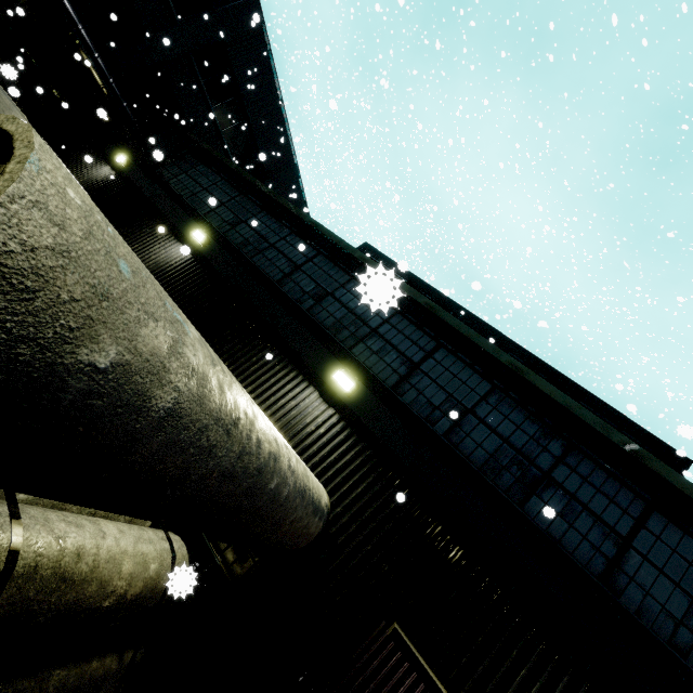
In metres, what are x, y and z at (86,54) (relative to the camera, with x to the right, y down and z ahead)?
(-9.70, -10.87, 12.91)

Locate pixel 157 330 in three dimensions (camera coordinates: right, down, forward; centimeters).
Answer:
(-77, -6, 142)

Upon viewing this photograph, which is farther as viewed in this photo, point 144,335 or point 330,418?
point 330,418

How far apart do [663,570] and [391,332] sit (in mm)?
5235

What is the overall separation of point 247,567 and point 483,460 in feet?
13.0

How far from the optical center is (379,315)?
24.2 ft

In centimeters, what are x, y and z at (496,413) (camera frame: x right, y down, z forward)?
(258, 114, 595)

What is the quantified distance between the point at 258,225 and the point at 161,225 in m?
2.82

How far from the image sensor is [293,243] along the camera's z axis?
8.99m

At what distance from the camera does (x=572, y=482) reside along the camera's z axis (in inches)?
206

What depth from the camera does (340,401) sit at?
6250mm

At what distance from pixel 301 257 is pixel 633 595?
840cm

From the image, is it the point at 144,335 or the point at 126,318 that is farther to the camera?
the point at 144,335

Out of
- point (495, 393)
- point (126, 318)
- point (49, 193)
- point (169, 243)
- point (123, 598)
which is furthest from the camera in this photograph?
point (169, 243)

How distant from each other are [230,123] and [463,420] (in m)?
20.6

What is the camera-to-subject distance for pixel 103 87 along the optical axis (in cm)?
1374

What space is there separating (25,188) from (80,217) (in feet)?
0.64

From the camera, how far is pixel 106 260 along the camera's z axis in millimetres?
1184

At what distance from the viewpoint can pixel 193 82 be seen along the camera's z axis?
16766 millimetres

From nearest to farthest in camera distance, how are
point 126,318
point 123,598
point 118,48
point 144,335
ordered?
point 126,318, point 144,335, point 123,598, point 118,48

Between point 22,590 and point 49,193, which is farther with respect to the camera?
point 22,590

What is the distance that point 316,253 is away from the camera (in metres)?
8.67

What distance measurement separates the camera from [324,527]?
198 inches
